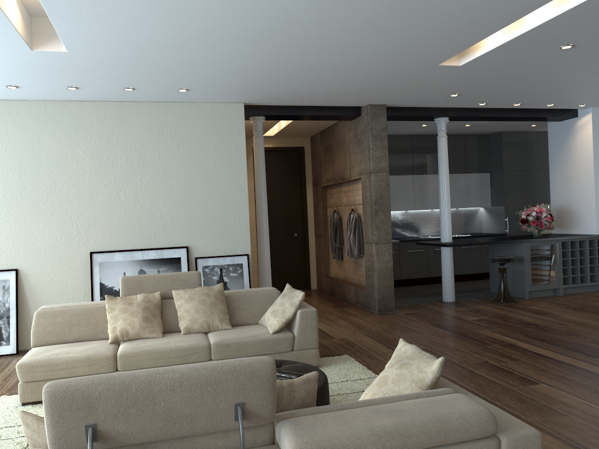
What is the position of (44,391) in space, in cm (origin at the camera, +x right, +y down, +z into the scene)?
(-84, 55, 170)

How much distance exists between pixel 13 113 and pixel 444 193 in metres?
6.08

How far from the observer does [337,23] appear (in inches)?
165

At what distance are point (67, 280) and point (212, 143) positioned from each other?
8.10 ft

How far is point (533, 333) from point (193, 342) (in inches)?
151

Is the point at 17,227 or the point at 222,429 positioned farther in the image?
the point at 17,227

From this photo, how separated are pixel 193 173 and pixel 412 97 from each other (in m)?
3.11

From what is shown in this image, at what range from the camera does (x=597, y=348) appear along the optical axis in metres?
5.19

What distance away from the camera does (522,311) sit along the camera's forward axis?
23.6 ft

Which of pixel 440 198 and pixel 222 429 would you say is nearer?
pixel 222 429

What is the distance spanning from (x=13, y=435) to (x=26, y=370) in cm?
68

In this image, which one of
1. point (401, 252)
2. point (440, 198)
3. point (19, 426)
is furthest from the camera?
point (401, 252)

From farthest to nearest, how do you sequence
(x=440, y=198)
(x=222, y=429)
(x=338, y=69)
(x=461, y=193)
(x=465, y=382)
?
(x=461, y=193) > (x=440, y=198) > (x=338, y=69) > (x=465, y=382) > (x=222, y=429)

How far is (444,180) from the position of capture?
8142 millimetres

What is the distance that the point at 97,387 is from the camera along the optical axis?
5.68 feet

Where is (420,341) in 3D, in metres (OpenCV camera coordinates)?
(1.35, 1.31, 5.77)

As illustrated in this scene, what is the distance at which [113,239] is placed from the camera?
21.2 feet

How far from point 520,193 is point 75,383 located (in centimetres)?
1046

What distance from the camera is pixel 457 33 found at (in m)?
4.54

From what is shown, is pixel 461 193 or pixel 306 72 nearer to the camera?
pixel 306 72

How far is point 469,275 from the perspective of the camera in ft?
34.1

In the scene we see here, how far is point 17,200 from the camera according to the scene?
6.18 meters

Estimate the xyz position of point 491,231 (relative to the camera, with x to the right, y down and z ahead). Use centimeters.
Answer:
(408, 16, 1104)
